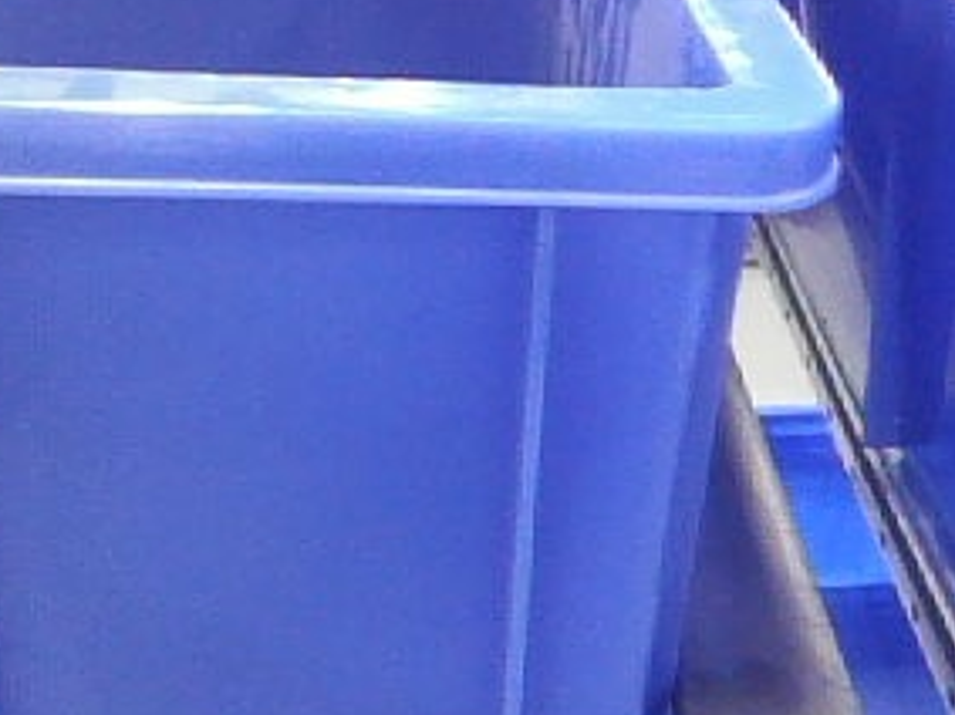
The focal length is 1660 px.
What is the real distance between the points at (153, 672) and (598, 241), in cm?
12.1
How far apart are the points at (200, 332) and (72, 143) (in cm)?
4.6
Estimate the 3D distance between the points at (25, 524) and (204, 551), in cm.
3.2
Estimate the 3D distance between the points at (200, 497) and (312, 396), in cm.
2.9
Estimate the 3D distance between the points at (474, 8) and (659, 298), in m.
0.330
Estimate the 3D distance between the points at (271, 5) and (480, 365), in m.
0.330
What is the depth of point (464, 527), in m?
0.306
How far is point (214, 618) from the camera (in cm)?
31.3
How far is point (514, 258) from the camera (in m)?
0.277
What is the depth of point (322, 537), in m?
0.306
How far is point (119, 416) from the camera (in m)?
0.286
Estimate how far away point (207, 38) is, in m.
0.574
